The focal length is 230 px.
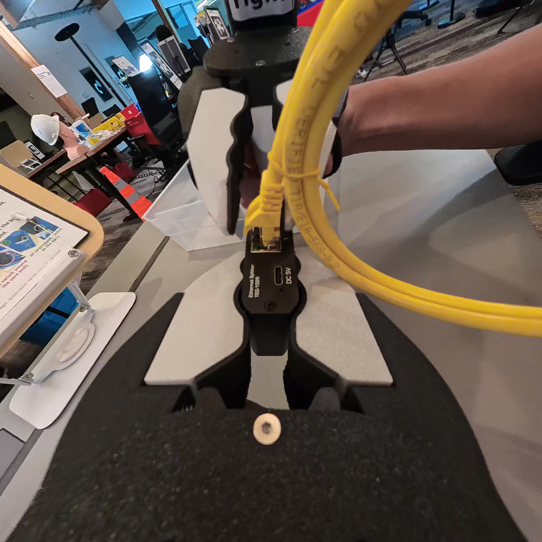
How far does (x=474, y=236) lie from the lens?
0.237 metres

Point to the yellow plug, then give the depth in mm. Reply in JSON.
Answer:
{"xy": [265, 205], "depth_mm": 81}

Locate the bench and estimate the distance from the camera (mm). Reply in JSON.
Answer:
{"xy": [439, 234], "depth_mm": 255}

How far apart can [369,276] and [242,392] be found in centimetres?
20.0

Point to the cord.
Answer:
(381,293)

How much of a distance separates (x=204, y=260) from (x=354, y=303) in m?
0.364

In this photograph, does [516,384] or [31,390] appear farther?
[31,390]

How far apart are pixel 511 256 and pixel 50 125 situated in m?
3.049

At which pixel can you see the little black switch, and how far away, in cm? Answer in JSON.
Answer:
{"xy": [270, 293], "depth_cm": 8.6}

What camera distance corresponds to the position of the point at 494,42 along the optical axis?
187.5 cm

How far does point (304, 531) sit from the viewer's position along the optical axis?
0.037 metres

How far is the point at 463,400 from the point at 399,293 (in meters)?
0.139

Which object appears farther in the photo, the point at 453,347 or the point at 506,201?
the point at 506,201

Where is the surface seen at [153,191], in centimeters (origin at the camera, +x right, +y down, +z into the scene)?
(-166.5, -113.2, 322.8)

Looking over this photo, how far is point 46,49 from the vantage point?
440.6cm

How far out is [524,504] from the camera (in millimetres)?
130

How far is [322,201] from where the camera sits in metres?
0.359

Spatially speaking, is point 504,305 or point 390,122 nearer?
point 504,305

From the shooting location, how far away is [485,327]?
8.4 cm

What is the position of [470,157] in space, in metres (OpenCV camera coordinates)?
(0.267, -0.152, 0.304)

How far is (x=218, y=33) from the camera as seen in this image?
2.068 m
